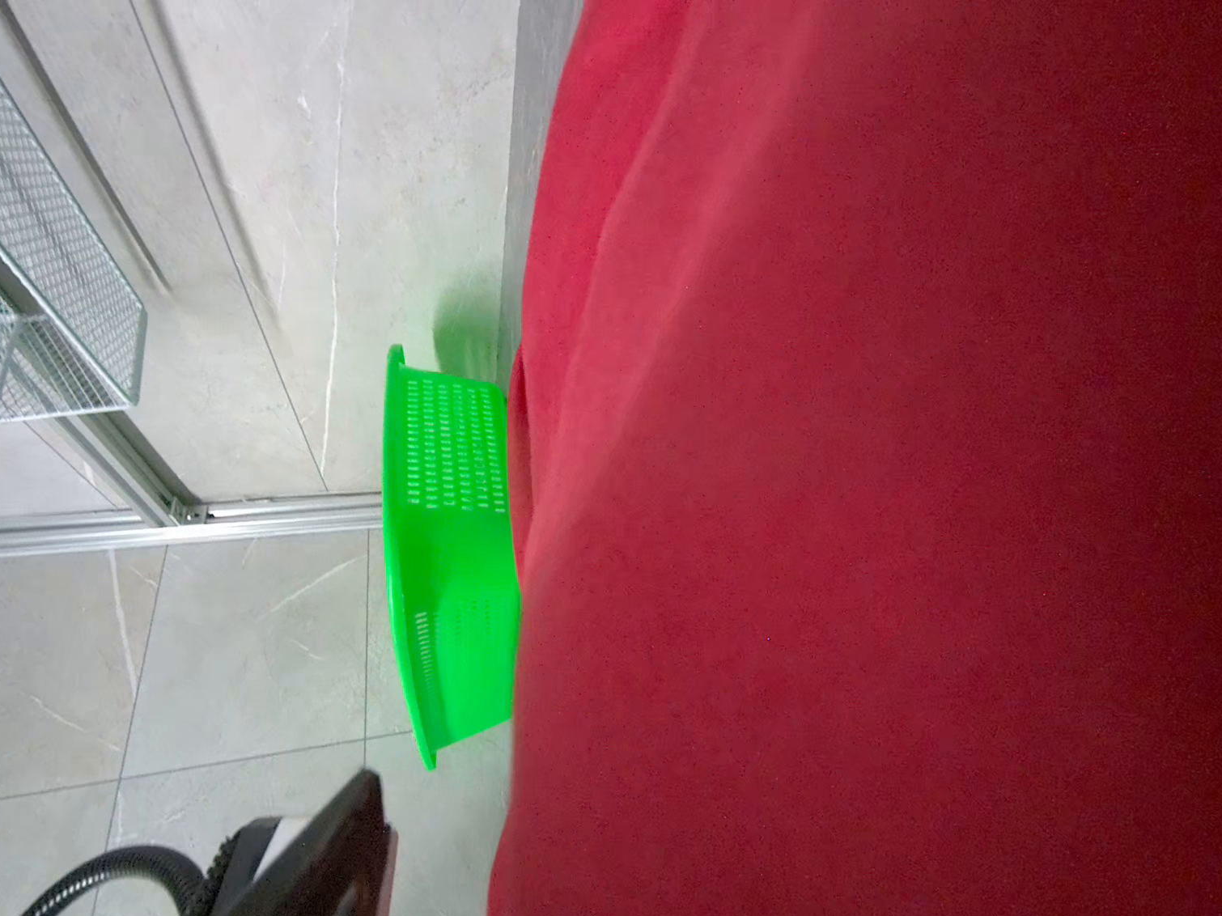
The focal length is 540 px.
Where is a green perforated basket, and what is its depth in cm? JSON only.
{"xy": [451, 571], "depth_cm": 36.8}
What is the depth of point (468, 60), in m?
0.362
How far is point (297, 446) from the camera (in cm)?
65.7
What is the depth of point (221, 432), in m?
0.618
